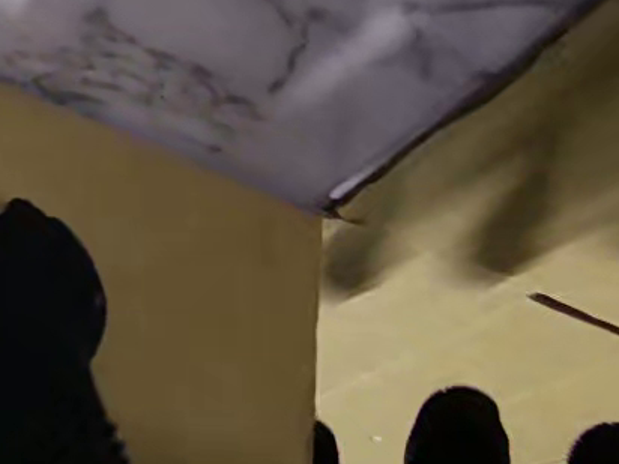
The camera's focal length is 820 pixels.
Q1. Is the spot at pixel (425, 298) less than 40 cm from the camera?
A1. yes

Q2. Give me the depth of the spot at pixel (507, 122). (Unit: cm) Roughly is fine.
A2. The spot at pixel (507, 122) sits about 14 cm away.

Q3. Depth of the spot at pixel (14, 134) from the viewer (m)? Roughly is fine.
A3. About 0.13 m from the camera.

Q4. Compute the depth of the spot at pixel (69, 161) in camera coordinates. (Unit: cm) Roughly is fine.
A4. Depth: 14 cm.

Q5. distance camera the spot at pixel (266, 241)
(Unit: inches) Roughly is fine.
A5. The spot at pixel (266, 241) sits about 6 in away.

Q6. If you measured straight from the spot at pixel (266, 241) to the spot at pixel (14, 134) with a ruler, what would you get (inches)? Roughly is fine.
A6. About 2 in, straight-line.

